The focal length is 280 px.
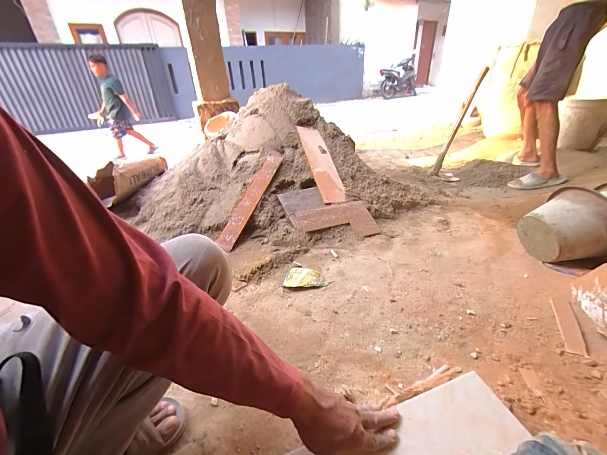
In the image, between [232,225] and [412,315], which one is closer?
[412,315]

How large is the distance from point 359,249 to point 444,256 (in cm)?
29.7

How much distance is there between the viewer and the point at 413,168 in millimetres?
2488

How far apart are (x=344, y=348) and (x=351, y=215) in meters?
0.576

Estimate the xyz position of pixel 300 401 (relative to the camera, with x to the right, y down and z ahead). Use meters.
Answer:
(-0.004, 0.209, 0.332)

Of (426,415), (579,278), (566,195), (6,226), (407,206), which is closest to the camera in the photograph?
(6,226)

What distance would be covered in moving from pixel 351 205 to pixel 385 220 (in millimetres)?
162

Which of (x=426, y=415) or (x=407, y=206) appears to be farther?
(x=407, y=206)

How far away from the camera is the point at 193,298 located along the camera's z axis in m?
0.300

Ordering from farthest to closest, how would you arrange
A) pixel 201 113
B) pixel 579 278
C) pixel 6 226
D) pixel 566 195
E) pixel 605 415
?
pixel 201 113 > pixel 566 195 > pixel 579 278 > pixel 605 415 > pixel 6 226

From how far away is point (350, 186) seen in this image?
123.0 centimetres

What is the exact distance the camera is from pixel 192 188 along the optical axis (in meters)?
1.271

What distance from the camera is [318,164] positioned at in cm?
127.1

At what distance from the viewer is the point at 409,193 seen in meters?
1.315

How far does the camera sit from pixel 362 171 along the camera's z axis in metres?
1.328

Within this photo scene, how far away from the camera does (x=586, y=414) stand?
533 mm

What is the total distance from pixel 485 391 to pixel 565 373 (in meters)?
0.293

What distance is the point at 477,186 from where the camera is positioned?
209.6 cm

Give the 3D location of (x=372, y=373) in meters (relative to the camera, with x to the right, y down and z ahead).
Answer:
(0.149, 0.313, 0.595)

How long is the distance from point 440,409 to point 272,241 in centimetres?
70.5

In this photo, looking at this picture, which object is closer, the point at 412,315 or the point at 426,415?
the point at 426,415

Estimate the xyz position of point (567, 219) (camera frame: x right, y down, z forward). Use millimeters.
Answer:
(805, -26, 843)

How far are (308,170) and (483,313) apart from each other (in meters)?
0.838
